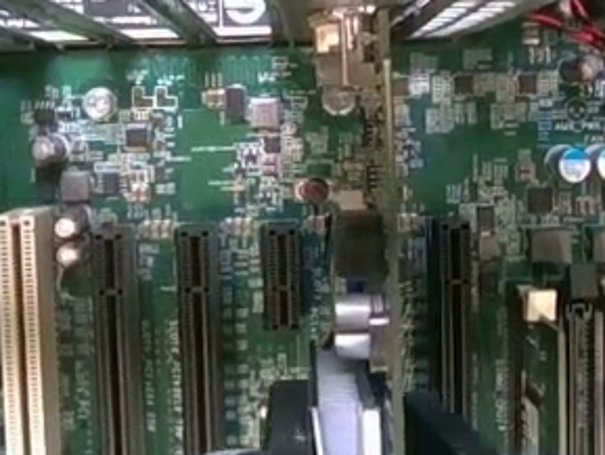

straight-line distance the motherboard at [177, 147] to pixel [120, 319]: 4.3 centimeters
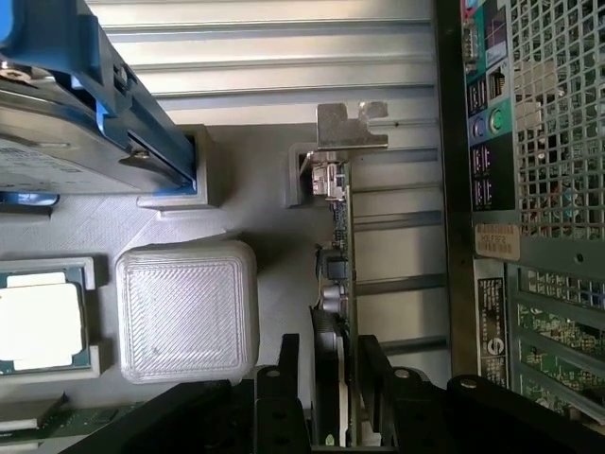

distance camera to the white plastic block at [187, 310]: 7.5 centimeters
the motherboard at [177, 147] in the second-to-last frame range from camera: 20.1 centimeters
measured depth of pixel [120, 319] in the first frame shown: 19.8 centimeters
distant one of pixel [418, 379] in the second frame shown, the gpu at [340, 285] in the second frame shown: The gpu at [340, 285] in the second frame shown
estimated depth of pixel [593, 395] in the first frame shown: 20.8 centimeters
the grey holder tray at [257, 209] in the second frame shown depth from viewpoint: 21.6 centimeters
